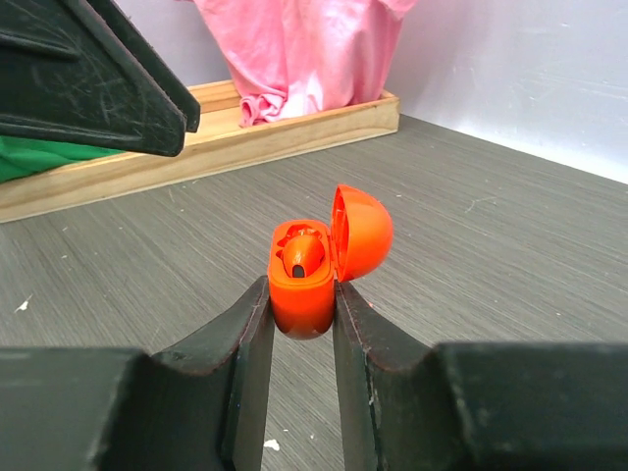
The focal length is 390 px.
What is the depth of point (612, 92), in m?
0.465
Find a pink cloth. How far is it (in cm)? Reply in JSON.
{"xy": [301, 58], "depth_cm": 61.7}
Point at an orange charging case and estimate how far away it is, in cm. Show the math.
Pixel: (312, 254)
Edge pixels: (274, 313), (369, 195)
Size in pixels = sqrt((369 - 274)**2 + (313 - 195)**2) = 151 px
True size ~ 4.7 cm
Depth = focal length * true size / size in pixels = 390 * 4.7 / 151 = 12.1 cm
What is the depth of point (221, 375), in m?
0.060
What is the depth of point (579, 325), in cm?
31.6
